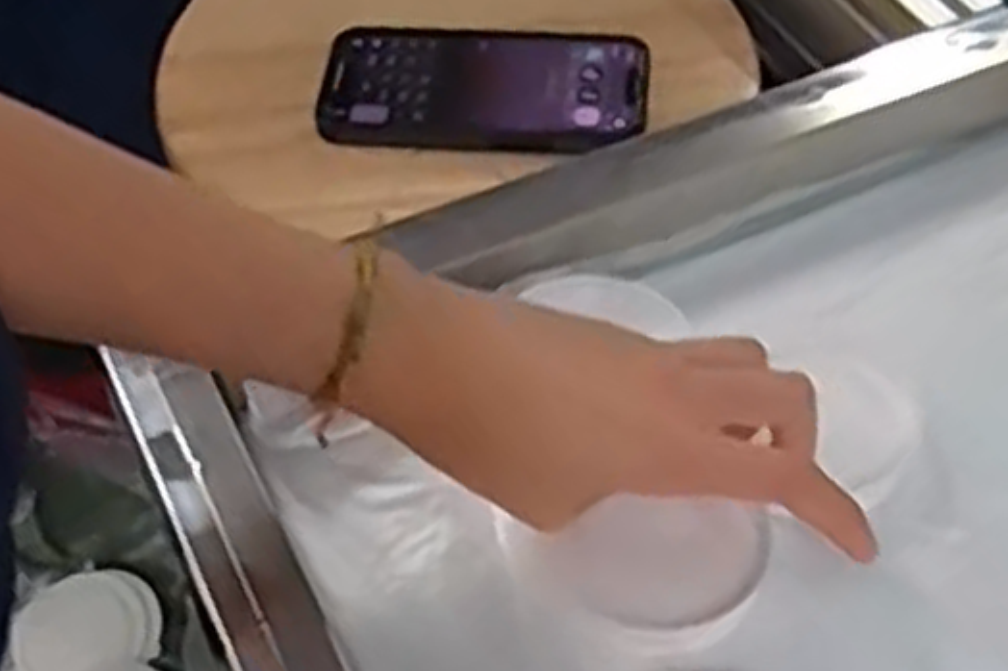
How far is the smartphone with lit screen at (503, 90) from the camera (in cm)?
63.8
